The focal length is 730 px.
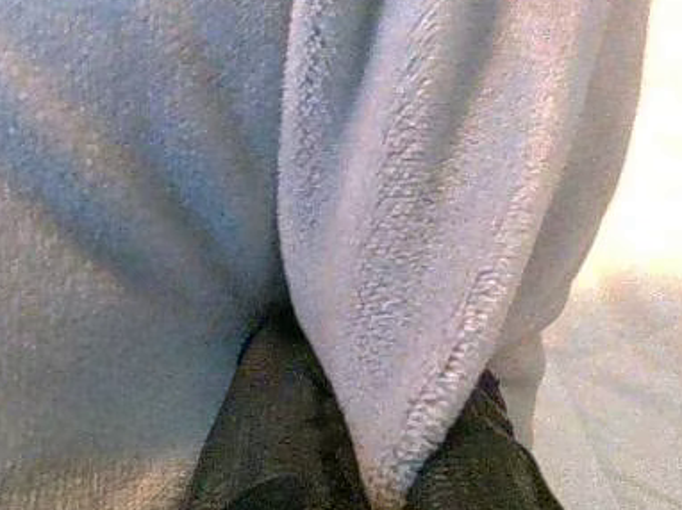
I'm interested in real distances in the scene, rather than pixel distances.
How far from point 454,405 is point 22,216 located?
0.145 feet

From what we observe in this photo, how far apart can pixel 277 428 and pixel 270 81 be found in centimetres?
3.5

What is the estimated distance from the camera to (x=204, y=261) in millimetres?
81

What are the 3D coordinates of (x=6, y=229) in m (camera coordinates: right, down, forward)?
(-0.032, -0.002, 0.067)

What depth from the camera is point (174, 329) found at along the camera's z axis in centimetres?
8.0

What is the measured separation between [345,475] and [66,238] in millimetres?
36

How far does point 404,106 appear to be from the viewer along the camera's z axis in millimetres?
69

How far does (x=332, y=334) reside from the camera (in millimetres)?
72

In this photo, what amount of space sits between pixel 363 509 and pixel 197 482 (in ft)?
0.05

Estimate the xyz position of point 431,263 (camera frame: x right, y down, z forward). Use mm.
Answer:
(8, 1, 67)

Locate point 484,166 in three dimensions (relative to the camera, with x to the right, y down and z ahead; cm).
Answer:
(1.3, -0.8, 6.8)

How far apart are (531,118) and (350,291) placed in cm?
2.3

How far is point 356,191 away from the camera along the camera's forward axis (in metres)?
0.07

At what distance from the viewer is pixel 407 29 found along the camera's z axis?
7.0 cm

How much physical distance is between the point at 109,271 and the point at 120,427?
0.02 meters

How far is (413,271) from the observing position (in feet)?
0.22

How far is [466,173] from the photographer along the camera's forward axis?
6.8cm

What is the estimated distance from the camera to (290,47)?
73mm
